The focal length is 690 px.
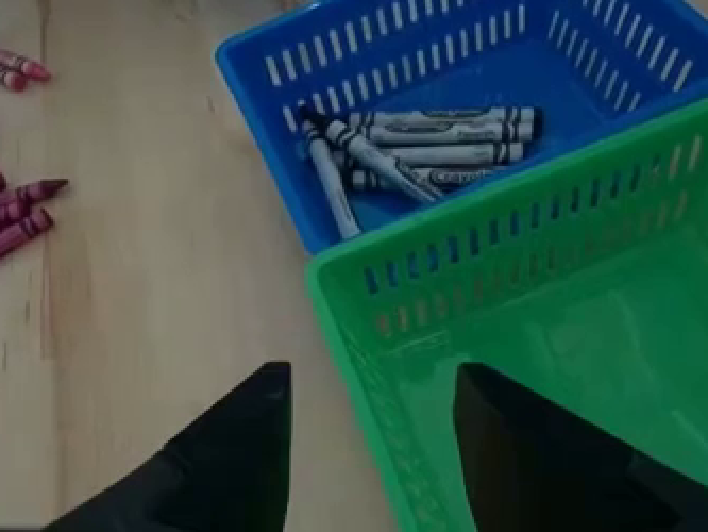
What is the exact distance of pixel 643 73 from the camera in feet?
0.868

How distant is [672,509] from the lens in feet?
0.209

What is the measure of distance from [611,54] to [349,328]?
0.159m

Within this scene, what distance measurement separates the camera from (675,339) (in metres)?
0.236

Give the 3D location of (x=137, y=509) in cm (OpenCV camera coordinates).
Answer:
(-1.9, 2.2, 6.0)

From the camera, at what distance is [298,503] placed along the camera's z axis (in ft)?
0.747

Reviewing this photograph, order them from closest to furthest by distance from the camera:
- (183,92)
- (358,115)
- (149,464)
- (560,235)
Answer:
(149,464) < (560,235) < (358,115) < (183,92)

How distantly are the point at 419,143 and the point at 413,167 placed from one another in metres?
0.014

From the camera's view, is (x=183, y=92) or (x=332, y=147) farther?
(x=183, y=92)

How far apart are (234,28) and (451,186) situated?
0.161 m

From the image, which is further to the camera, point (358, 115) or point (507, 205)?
point (358, 115)

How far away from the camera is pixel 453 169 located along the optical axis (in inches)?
11.02

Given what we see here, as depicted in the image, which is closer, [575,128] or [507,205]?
[507,205]

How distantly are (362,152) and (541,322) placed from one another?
9.5 cm

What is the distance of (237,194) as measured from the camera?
0.987 feet

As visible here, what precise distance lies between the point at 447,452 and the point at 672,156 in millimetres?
119

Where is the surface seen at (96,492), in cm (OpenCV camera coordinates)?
(-9.2, 8.1, 23.9)

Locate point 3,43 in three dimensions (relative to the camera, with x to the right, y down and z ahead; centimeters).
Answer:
(-20.3, -12.8, 38.7)

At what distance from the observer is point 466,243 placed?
0.220 m

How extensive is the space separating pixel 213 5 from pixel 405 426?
26.1 centimetres

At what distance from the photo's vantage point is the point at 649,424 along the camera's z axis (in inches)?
8.78

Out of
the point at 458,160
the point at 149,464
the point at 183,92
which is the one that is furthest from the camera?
the point at 183,92

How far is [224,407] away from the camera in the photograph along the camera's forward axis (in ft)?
0.283
